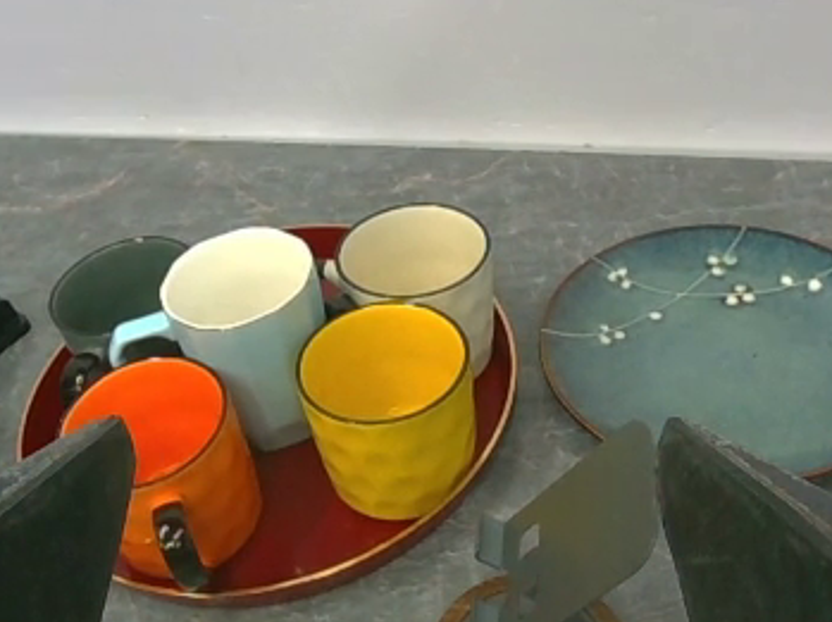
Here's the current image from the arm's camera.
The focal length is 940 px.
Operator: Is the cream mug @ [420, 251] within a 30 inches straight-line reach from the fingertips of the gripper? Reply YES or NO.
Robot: YES
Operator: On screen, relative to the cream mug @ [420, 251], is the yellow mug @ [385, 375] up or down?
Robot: down
